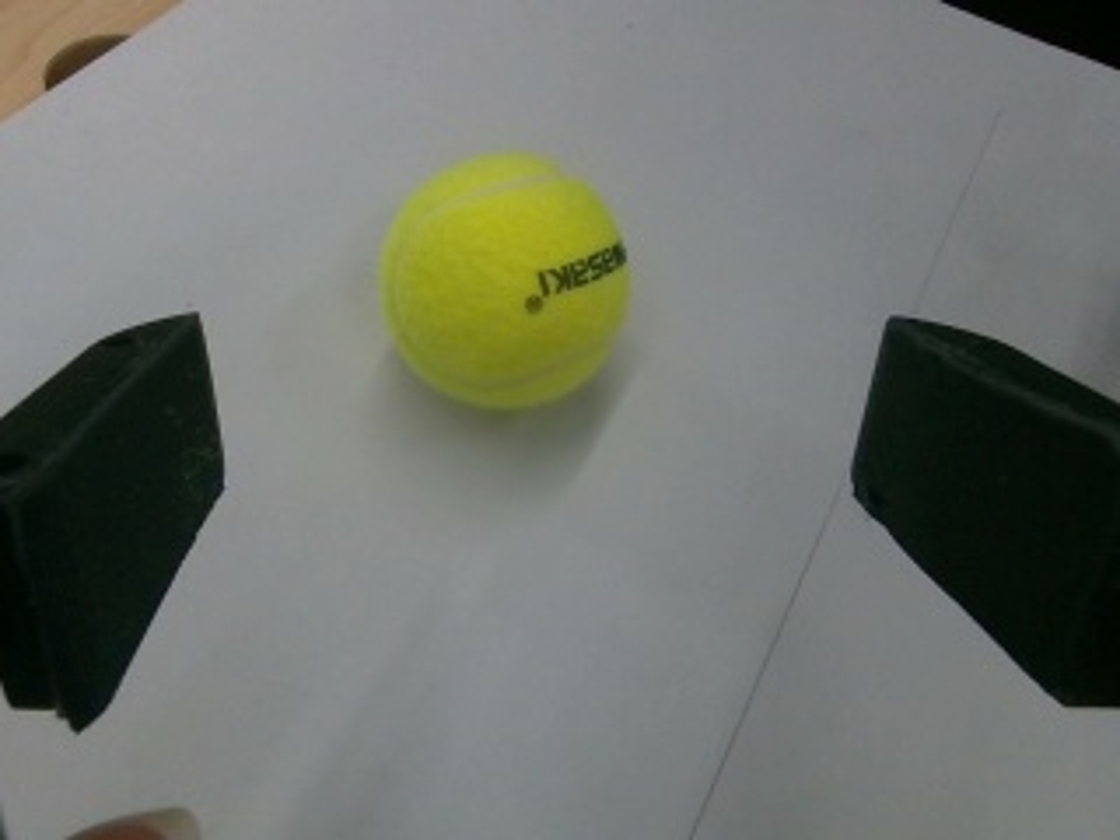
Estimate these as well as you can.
> camera to the tennis ball seen at <502, 274> distance pls
Report lengths in inches. No need to be exact.
Looks like 7 inches.
